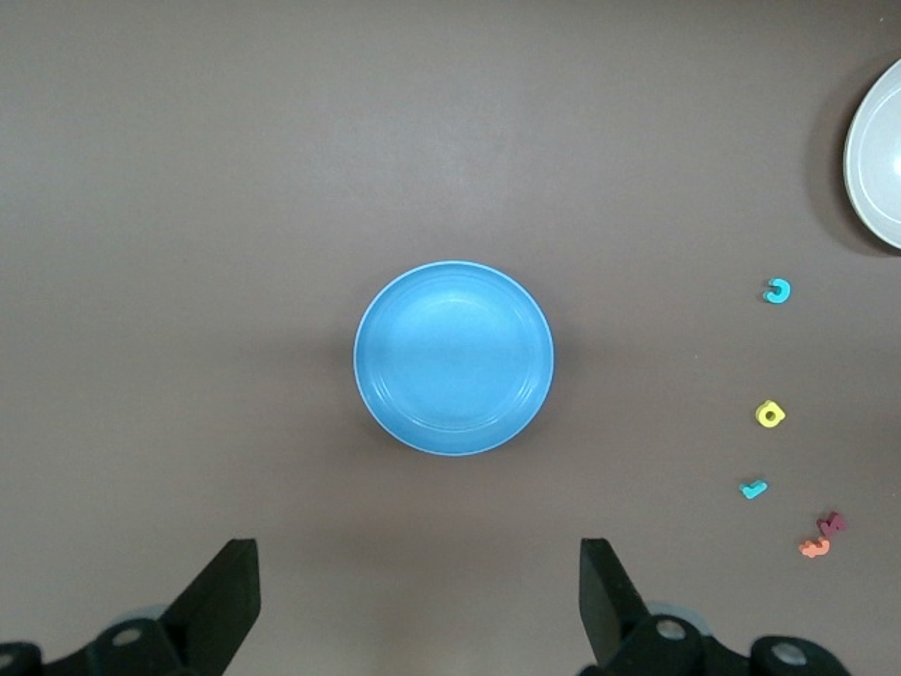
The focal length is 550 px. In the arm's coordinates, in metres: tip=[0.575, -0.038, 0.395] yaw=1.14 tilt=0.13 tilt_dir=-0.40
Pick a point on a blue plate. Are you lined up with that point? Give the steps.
Blue plate: pixel (455, 345)
Where the gripper would land: (442, 320)
Offset right in the picture ≈ 0.012 m
Offset up in the picture ≈ -0.026 m
Picture right, in the arm's axes = (cos(yaw), sin(yaw)) = (cos(1.14), sin(1.14)) = (0.418, 0.909)
Picture up, in the arm's axes = (-sin(yaw), cos(yaw)) = (-0.909, 0.418)
Move = offset right × picture right + offset up × picture up = 0.012 × (0.418, 0.909) + (-0.026) × (-0.909, 0.418) = (0.029, 0.000) m
New position = tip + move = (0.575, -0.038) + (0.029, 0.000) = (0.604, -0.038) m
Length of the move = √(0.029² + 0.000²) = 0.029 m
Lined up (within 0.02 m)? 0.029 ≥ 0.02, so no
